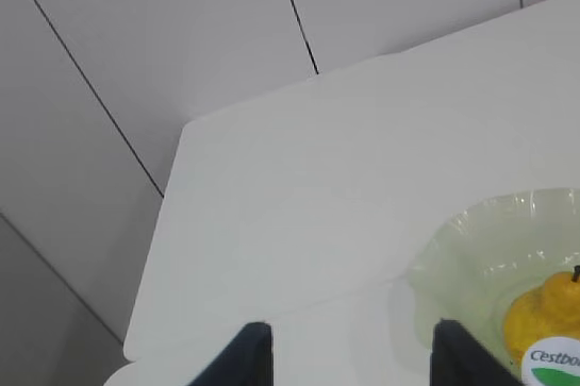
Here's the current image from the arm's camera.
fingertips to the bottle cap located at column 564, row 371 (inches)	5
